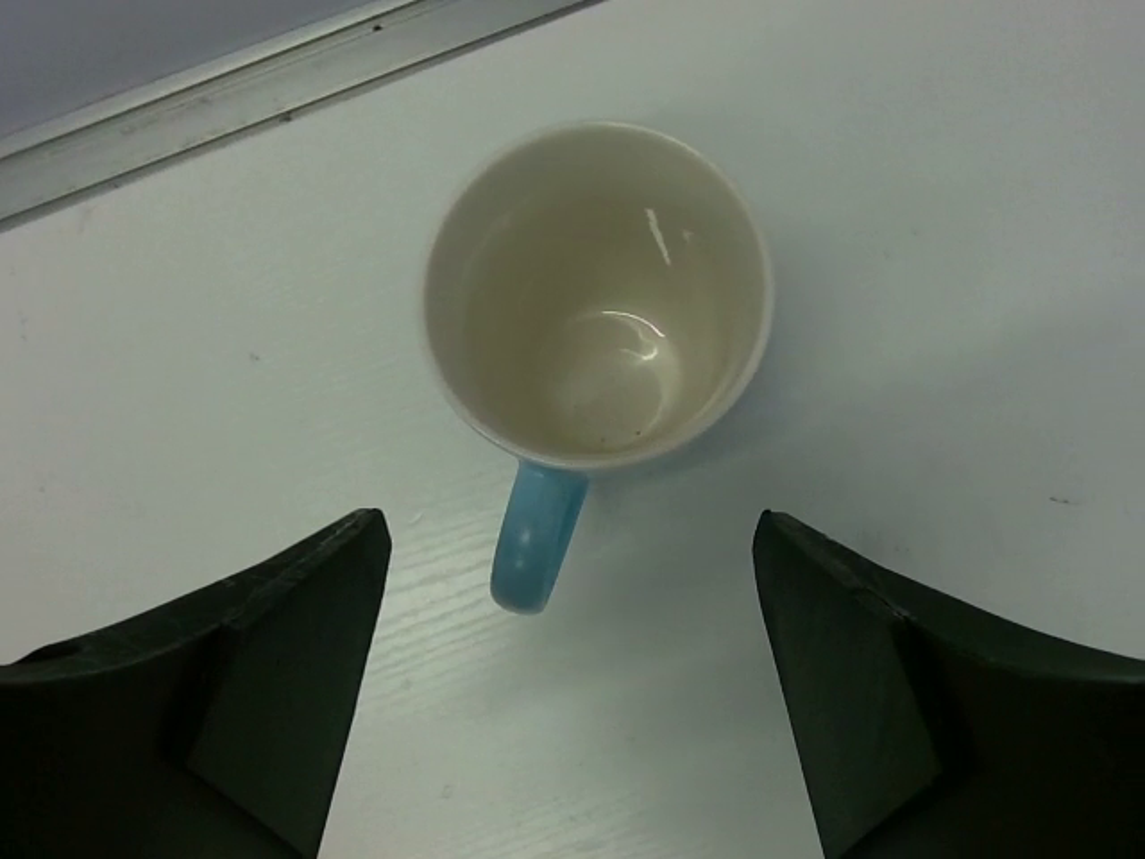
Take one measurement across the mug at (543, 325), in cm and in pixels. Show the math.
Real size: about 7.6 cm
Opposite edges: (440, 229), (675, 449)
Size in pixels = sqrt((675 - 440)^2 + (449 - 229)^2) = 322 px
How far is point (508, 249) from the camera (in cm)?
18.3
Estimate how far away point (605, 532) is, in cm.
25.3
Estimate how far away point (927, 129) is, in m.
0.267
